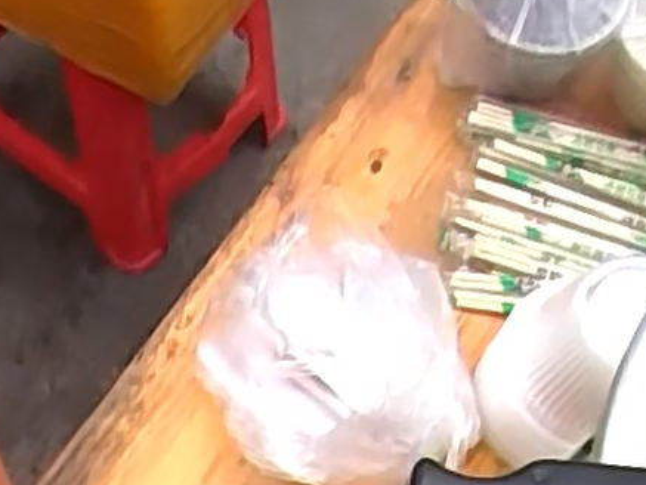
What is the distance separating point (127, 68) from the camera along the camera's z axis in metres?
1.065

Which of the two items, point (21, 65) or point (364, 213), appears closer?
point (364, 213)

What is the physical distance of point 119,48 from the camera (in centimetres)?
102.7

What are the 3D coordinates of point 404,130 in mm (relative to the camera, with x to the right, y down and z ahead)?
(60, -83, 805)

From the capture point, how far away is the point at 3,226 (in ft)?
5.140

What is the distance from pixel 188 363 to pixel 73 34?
0.508 metres

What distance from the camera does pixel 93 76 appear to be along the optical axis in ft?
3.887

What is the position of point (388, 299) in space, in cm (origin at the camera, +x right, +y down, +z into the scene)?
(3.9, 3.4, 63.7)

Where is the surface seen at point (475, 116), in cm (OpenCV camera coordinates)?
(11.0, -9.1, 78.7)

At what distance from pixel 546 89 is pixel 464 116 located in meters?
0.060

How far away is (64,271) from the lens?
59.40 inches

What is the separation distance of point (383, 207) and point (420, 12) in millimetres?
178

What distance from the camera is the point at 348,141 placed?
79.3 cm

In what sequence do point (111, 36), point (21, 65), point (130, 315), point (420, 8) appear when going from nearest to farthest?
point (420, 8) → point (111, 36) → point (21, 65) → point (130, 315)

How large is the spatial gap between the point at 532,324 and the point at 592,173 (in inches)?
7.04

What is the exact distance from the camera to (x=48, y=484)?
645 millimetres

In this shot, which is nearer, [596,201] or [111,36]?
[596,201]

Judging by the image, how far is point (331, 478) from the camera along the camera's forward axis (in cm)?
60.1

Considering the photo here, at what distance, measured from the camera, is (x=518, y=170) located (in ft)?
2.536

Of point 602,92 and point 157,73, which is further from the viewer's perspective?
point 157,73

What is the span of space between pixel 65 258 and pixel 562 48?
3.114 ft

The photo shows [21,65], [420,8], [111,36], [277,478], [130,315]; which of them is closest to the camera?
[277,478]

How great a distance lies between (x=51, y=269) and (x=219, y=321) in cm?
93.9
